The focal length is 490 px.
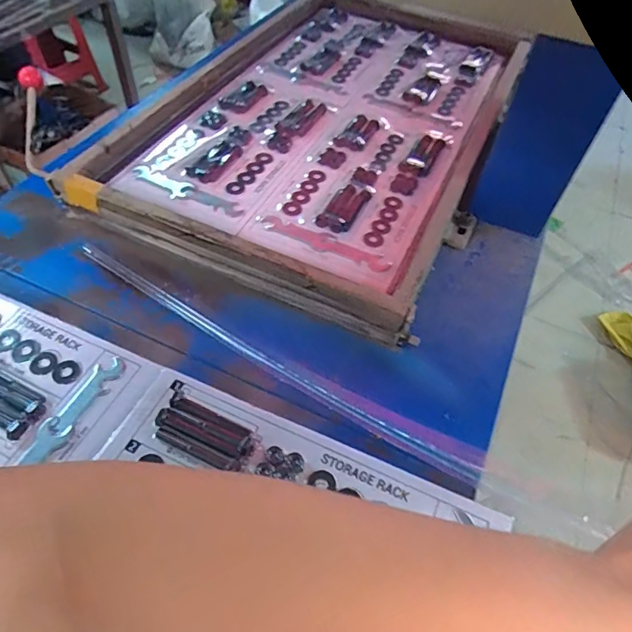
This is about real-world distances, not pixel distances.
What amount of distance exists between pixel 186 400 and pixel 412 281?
0.852 feet

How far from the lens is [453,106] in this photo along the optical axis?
782 mm

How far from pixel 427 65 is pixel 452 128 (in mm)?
190

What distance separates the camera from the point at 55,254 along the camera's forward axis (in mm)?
599

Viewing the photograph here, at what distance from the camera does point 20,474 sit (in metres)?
0.207

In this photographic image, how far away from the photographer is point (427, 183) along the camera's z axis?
660 mm

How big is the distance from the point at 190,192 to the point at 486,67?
1.946ft

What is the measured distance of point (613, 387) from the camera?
1557 mm

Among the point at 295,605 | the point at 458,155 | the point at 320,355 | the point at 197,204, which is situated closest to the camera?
the point at 295,605

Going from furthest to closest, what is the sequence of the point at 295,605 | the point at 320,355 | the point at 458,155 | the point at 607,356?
the point at 607,356 → the point at 458,155 → the point at 320,355 → the point at 295,605

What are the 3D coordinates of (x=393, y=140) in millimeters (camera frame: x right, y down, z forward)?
(116, -261, 720)

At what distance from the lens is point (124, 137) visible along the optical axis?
0.680 m

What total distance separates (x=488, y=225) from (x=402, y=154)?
0.159m

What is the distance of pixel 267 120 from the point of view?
2.394 ft

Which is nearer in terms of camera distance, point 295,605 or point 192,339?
point 295,605

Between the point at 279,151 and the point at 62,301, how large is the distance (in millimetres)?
346

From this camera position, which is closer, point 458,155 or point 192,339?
point 192,339

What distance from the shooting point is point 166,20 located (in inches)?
92.33

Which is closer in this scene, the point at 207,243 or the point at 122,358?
the point at 122,358

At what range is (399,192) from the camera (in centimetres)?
64.6

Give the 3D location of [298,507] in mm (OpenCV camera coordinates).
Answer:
(-8, 87, 224)

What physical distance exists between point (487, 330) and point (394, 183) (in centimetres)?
23.8

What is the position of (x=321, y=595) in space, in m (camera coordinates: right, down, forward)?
(0.002, 0.114, 0.201)
